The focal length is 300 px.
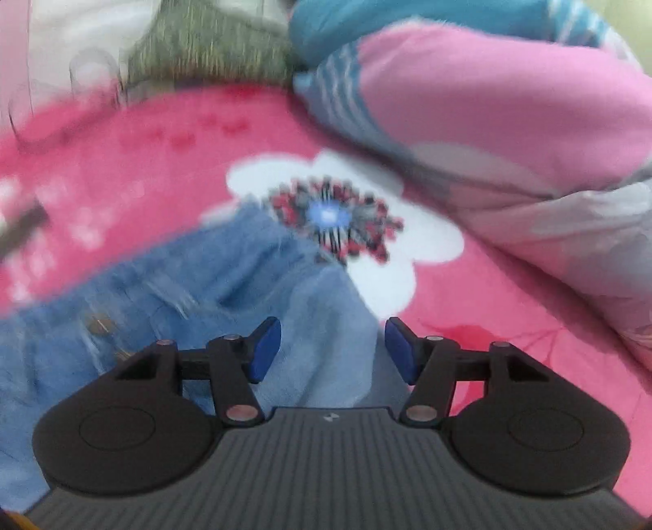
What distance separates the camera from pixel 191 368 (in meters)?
0.08

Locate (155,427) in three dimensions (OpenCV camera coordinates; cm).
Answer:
(-3.3, 3.3, 4.3)

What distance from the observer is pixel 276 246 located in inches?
9.15

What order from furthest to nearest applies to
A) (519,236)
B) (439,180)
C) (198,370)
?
(439,180), (519,236), (198,370)

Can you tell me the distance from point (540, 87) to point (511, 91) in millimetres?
29

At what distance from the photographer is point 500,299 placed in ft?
0.86

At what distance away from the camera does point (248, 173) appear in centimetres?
34.9

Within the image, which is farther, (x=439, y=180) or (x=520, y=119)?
(x=439, y=180)

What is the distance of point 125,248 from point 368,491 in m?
0.29

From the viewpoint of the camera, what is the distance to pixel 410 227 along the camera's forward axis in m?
0.32

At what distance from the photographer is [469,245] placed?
31.1 cm

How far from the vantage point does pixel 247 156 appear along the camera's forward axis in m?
0.38

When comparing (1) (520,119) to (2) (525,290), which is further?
(2) (525,290)

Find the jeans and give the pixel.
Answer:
(204,294)

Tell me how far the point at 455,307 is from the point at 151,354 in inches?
9.49

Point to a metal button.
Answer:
(100, 324)

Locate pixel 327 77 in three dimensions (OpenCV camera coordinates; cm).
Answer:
(-0.5, -23.3, 35.3)

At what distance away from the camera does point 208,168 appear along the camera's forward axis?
1.135 feet

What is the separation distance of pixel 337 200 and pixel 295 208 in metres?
0.05
